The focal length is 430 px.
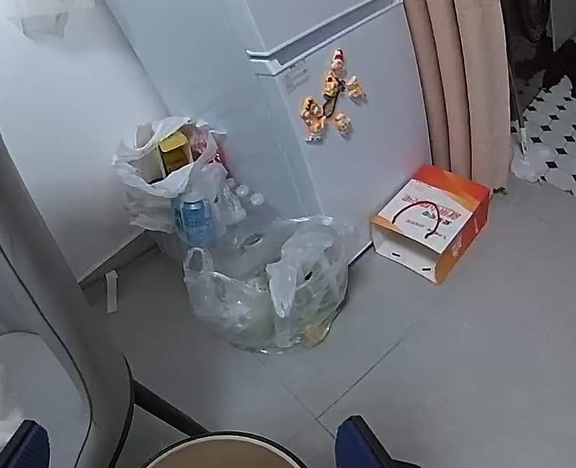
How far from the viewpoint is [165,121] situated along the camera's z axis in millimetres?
1112

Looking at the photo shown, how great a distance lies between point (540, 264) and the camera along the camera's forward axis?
0.957 metres

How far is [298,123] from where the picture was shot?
0.806 meters

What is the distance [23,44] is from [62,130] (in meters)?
0.269

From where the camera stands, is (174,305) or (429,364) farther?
(174,305)

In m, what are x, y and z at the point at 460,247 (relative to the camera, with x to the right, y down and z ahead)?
(0.422, 0.018, 0.999)

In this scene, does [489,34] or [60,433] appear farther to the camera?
[489,34]

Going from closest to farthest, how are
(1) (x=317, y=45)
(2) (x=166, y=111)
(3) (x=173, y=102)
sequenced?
1. (1) (x=317, y=45)
2. (3) (x=173, y=102)
3. (2) (x=166, y=111)

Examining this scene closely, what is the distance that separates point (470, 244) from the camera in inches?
41.60

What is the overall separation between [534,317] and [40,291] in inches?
37.74

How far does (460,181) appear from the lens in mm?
1073

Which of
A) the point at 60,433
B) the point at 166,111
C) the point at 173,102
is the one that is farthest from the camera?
the point at 166,111

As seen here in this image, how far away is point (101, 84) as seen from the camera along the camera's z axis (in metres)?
1.056

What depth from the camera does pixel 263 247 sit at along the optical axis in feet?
3.303

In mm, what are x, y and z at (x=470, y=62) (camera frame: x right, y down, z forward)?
(434, -401, 881)

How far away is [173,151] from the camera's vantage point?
3.504ft

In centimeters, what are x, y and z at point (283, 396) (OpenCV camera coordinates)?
(-0.2, 34.7, 89.0)

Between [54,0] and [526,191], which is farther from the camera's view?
[526,191]

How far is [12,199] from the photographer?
0.346 m

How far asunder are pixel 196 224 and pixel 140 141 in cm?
34.5

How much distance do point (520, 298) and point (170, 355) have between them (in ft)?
2.887

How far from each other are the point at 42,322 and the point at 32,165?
2.636ft

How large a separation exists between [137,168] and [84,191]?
0.208 meters
